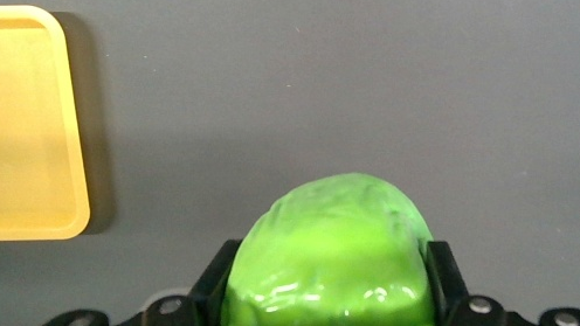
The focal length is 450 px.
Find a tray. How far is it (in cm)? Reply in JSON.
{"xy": [21, 130], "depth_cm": 52.3}
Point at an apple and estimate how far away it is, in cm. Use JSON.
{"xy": [329, 283], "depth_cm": 12.2}
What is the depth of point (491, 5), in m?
0.497
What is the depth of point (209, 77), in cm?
51.3
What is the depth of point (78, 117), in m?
0.523
